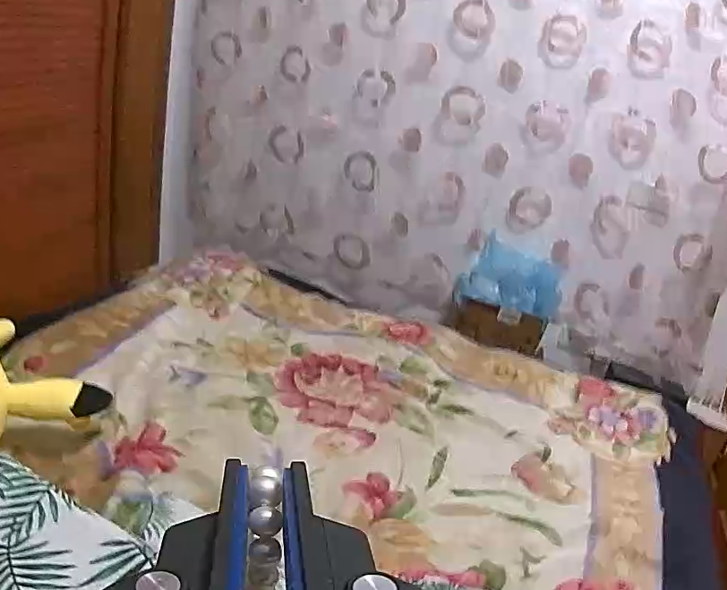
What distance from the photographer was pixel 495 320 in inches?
71.64

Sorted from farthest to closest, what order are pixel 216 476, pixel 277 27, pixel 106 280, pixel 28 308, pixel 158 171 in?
1. pixel 158 171
2. pixel 277 27
3. pixel 106 280
4. pixel 28 308
5. pixel 216 476

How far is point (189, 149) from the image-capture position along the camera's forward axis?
222.9cm

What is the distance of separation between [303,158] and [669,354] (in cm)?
157.6

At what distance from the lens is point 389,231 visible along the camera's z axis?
6.877 feet

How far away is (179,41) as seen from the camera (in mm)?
2049

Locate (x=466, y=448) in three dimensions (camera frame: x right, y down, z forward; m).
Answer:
(0.206, 0.291, 1.026)

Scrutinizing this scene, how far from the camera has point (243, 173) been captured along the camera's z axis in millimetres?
2192

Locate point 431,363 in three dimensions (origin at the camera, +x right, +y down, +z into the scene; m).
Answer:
(0.163, 0.158, 1.293)

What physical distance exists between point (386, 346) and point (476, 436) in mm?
349

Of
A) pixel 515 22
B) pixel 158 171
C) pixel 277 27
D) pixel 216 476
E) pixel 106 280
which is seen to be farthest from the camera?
pixel 158 171

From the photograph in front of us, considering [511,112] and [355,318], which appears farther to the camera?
[511,112]

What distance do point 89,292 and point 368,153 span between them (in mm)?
1145

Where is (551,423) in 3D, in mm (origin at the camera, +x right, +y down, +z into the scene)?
(424, 272, 1149)

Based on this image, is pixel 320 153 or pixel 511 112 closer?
pixel 511 112

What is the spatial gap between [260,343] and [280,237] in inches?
41.33

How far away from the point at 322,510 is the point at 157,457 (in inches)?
11.02

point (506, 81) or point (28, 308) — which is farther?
point (506, 81)

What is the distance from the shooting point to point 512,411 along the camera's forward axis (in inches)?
45.92

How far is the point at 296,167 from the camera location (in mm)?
2114

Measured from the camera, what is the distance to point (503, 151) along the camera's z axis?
6.185 feet

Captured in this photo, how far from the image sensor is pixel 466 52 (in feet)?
5.906

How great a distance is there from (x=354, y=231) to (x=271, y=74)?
69.7 cm
